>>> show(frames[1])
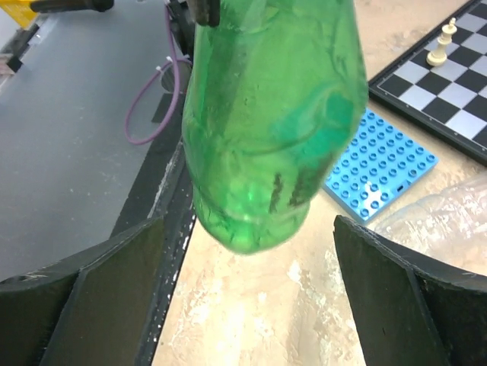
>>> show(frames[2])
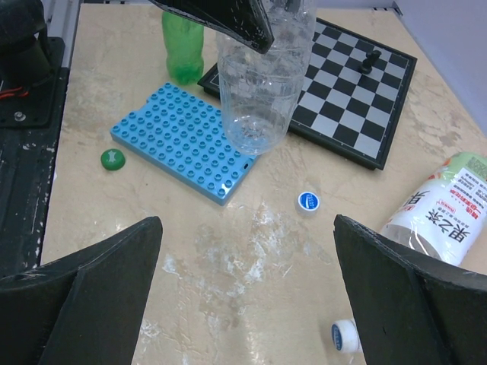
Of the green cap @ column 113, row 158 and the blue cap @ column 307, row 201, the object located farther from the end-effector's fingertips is the green cap.
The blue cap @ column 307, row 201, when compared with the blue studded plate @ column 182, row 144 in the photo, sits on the right.
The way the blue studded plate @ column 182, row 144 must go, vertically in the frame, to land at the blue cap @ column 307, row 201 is down.
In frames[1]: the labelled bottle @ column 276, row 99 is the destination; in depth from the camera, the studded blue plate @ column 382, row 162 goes closer
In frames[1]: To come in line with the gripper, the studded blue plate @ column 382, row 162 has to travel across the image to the left.
